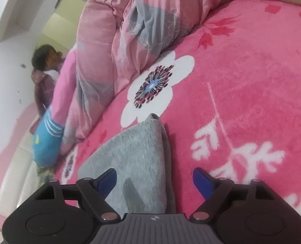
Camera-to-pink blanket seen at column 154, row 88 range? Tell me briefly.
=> Maybe 354 mm.
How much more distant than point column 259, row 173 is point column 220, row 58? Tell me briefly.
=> It's 124 mm deeper.
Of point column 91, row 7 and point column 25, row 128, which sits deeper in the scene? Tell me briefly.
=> I'd go with point column 25, row 128.
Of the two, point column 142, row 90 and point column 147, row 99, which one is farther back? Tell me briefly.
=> Point column 142, row 90 is more distant.
